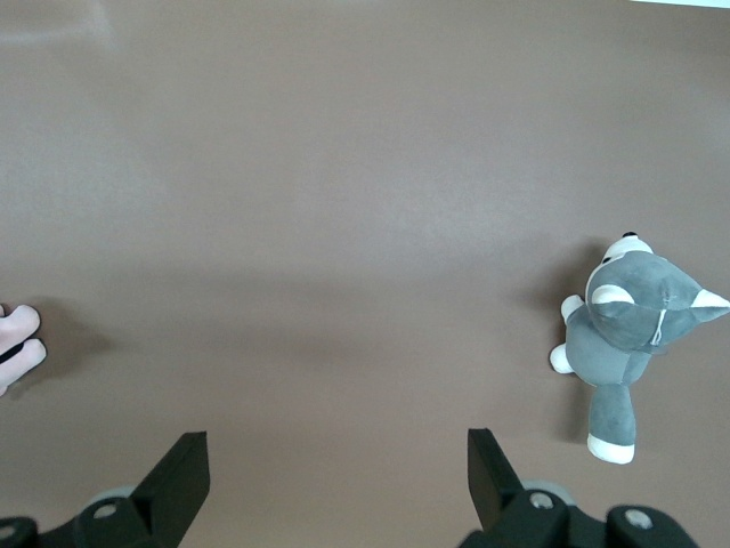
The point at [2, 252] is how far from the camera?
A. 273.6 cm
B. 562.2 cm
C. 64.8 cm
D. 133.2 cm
C.

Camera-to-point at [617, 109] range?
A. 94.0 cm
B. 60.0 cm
B.

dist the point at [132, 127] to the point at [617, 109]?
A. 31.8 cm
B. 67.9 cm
B.

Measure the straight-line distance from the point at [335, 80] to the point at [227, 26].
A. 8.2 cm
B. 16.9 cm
B.

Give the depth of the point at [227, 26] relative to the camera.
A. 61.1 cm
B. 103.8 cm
A.

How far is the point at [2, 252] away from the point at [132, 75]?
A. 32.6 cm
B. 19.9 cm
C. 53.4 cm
A.

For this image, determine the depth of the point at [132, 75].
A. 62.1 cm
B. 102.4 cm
A.

